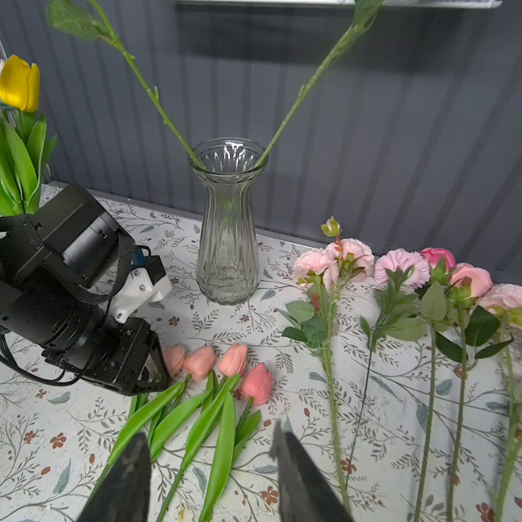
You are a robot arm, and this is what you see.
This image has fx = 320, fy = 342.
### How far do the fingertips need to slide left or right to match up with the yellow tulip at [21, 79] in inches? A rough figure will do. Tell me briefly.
7 inches to the left.

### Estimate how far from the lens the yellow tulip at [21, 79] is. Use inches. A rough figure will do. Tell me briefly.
Maybe 11 inches.

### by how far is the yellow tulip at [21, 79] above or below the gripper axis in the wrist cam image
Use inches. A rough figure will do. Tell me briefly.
4 inches up.

